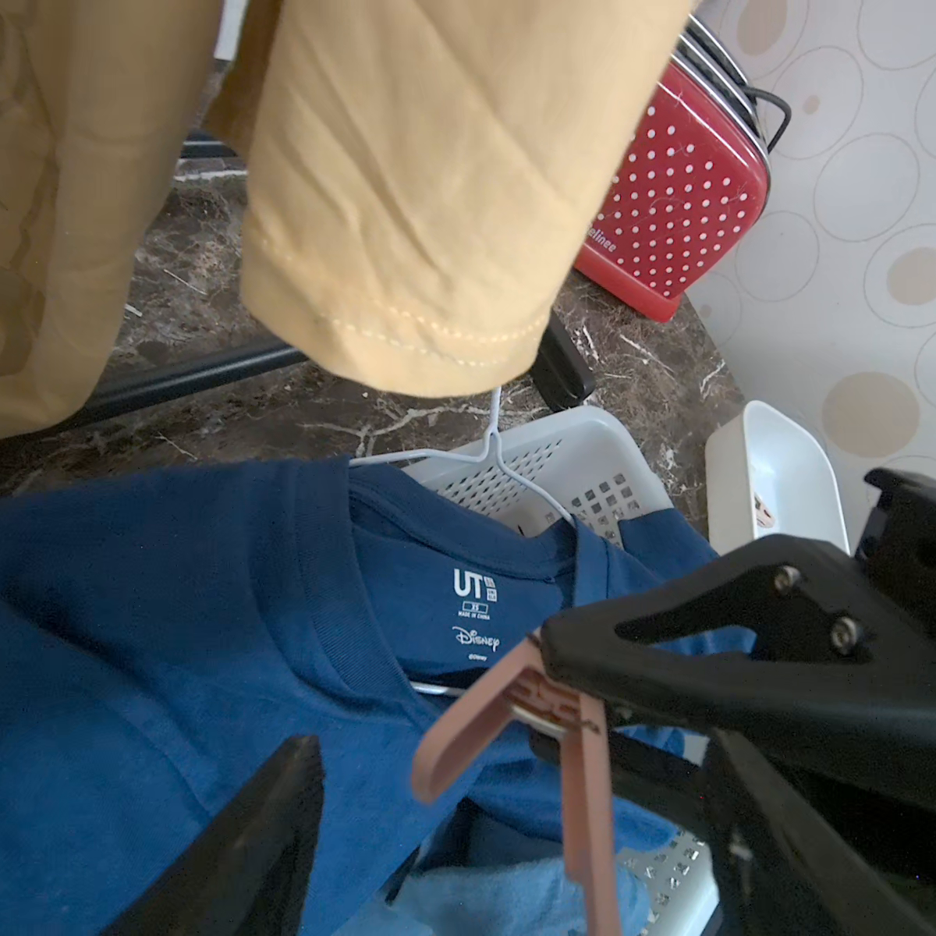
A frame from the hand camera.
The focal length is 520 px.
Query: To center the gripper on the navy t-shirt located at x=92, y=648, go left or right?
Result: Left.
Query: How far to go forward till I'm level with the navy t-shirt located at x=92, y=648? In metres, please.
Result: 0.062 metres.
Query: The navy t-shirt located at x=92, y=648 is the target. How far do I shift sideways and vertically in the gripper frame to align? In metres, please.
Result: Left 0.133 metres, down 0.035 metres.
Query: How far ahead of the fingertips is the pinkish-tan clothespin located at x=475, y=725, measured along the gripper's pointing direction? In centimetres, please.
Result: 0.9 centimetres.
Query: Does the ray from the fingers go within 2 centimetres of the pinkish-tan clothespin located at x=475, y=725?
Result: Yes.
